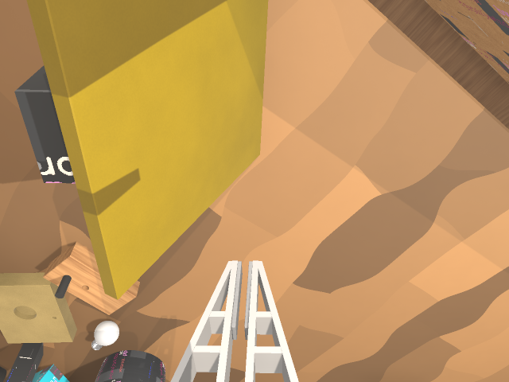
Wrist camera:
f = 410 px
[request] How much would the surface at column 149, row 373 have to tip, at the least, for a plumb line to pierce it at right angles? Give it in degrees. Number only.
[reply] 85
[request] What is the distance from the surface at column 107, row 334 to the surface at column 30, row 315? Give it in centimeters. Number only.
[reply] 8.1
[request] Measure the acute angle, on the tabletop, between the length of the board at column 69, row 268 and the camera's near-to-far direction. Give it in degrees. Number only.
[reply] 37
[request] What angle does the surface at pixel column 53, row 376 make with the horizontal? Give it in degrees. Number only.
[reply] 90
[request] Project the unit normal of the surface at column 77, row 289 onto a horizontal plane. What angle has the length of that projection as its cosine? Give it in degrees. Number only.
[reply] 90
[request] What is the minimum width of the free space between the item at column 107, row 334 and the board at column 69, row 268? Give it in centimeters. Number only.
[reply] 2.7
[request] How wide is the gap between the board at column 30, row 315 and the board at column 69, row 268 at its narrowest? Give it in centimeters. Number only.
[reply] 0.8
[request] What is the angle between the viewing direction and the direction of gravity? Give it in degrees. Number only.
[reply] 36
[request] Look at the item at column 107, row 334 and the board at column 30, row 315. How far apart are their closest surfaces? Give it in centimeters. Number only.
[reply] 2.0
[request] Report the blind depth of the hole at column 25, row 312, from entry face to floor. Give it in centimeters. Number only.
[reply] 0.5
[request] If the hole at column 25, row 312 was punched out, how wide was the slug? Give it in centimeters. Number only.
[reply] 2.2
